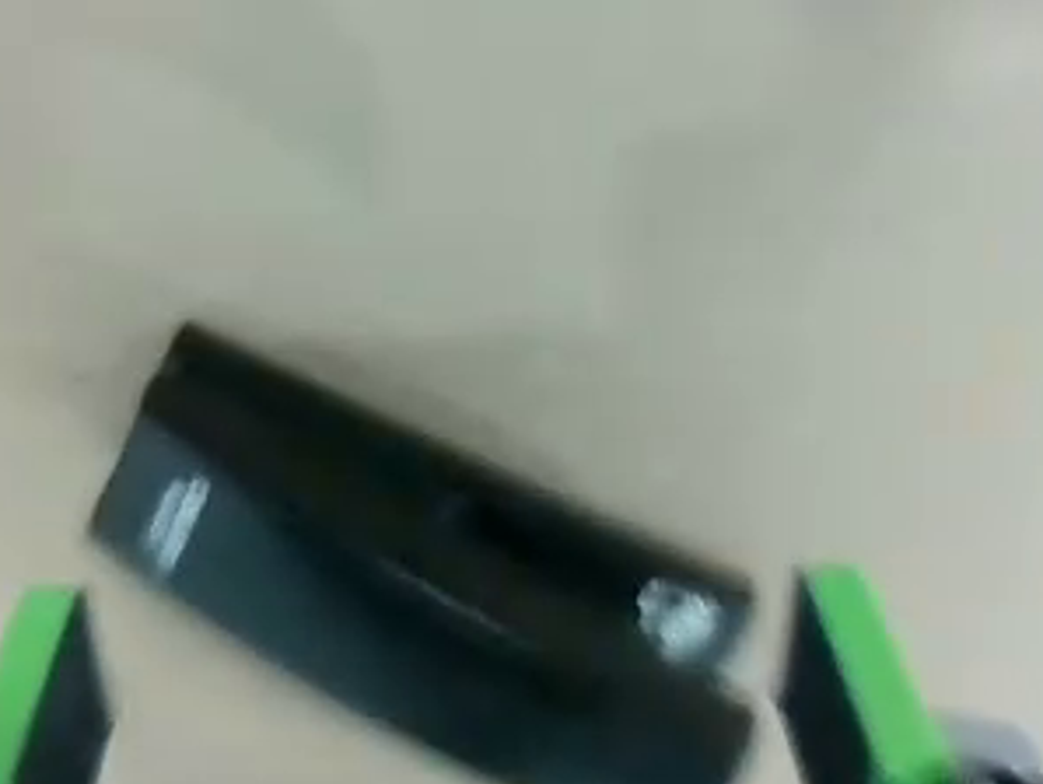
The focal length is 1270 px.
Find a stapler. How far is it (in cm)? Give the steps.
Pixel: (425, 582)
Endpoints: (120, 452), (749, 742)
Apparent span = √((749 - 120)² + (742 - 452)²) = 693 px
Actual span ≈ 10.8 cm
Depth = focal length × actual span / apparent span = 1270 × 10.8 / 693 = 19.8 cm
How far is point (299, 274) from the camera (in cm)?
22.0
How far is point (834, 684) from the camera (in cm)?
12.3
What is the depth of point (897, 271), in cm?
21.6
